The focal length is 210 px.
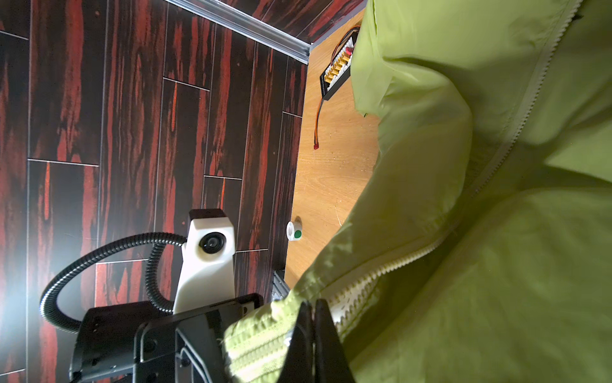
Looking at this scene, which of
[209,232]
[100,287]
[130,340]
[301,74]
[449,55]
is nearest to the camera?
[209,232]

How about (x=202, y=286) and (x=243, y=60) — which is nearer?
(x=202, y=286)

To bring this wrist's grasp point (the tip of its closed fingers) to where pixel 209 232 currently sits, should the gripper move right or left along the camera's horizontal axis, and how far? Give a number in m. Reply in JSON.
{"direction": "left", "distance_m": 0.080}

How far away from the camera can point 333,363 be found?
62 mm

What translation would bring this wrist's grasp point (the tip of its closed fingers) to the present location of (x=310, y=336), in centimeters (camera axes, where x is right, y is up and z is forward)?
(0.1, 0.4, -2.2)

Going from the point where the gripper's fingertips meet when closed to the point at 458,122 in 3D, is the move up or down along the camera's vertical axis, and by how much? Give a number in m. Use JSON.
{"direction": "up", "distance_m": 0.115}

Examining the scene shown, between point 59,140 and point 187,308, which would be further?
point 59,140

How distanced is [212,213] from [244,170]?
0.52 m

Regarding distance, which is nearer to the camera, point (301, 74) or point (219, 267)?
point (219, 267)

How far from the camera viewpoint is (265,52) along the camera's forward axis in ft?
2.22

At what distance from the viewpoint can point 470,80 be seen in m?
0.24

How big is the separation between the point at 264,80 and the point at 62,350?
0.85 metres

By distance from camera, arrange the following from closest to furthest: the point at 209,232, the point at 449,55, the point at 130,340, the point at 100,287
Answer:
the point at 209,232 → the point at 130,340 → the point at 449,55 → the point at 100,287

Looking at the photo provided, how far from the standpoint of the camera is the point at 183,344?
14.9cm

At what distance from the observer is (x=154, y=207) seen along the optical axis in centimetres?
57.9

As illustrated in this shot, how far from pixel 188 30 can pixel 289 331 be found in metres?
0.72

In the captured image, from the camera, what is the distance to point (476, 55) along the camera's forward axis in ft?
0.78

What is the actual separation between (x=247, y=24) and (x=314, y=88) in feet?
0.84

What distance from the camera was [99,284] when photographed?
0.54m

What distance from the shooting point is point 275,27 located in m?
0.64

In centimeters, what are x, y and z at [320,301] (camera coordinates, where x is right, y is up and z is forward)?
(0.4, -4.3, 8.8)

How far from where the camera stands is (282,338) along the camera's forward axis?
116mm

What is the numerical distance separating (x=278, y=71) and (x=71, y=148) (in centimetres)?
56.2

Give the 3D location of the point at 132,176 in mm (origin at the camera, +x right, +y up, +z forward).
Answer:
(-458, 30, 546)

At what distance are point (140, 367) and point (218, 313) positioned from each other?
0.06m

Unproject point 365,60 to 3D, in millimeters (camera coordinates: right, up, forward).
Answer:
(91, 204, 361)

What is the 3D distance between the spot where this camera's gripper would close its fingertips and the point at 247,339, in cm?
5.4
